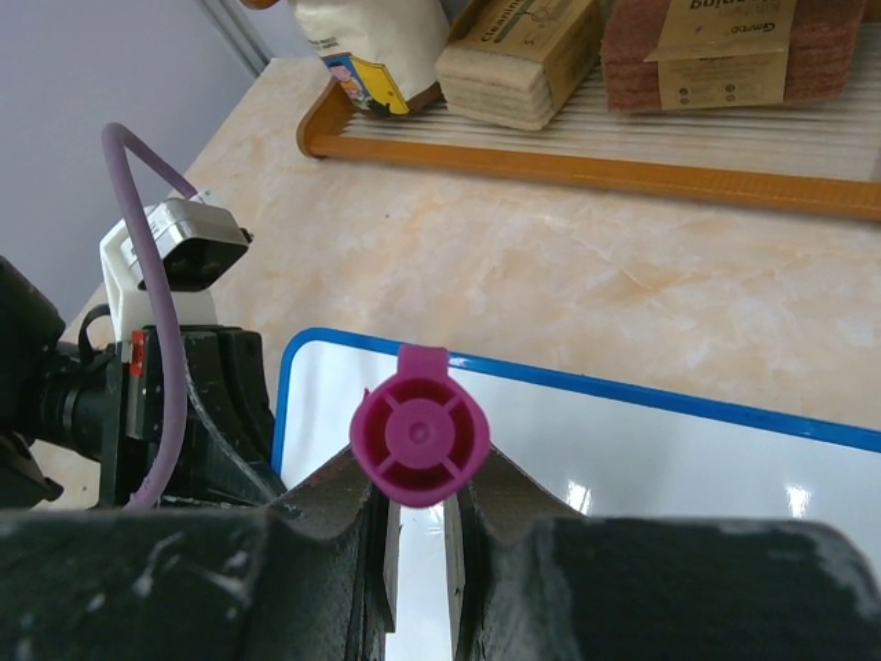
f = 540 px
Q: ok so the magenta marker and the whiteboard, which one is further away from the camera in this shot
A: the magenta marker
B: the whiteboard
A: B
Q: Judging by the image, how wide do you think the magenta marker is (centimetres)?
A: 1.7 cm.
